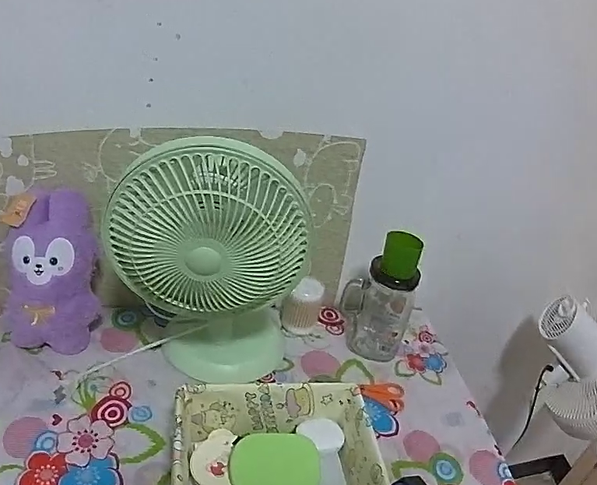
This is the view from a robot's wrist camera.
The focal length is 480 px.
Operator: How far back from the surface at column 132, row 226 is the surface at column 473, row 466 along the optical axis?
(A) 18.6 centimeters (B) 9.7 centimeters (C) 35.6 centimeters (D) 5.1 centimeters
Robot: (B) 9.7 centimeters
Operator: Guess how far the surface at column 29, row 76 is from the lens.
(A) 16.7 centimeters (B) 92.0 centimeters (C) 29.5 centimeters (D) 52.1 centimeters
Robot: (D) 52.1 centimeters
Operator: How far does the surface at column 324, row 9 lie from the point of view of this shot?
(A) 58.3 centimeters (B) 84.9 centimeters
Robot: (A) 58.3 centimeters
Operator: Determine the distance from the surface at column 29, row 76 to the surface at column 533, row 65.
(A) 121.6 centimeters (B) 198.8 centimeters (C) 45.5 centimeters (D) 74.4 centimeters
Robot: (D) 74.4 centimeters
Operator: I need to know if the surface at column 29, row 437 is closer than 68 centimeters to the camera.
(A) No (B) Yes
Robot: (B) Yes
Operator: Guess how far the surface at column 533, row 65 is from the lens.
(A) 68.4 centimeters (B) 108.1 centimeters
Robot: (A) 68.4 centimeters
Operator: Using depth, how far is the surface at column 473, row 466 from the surface at column 18, row 145?
(A) 73.5 centimeters (B) 18.6 centimeters (C) 37.0 centimeters
Robot: (A) 73.5 centimeters
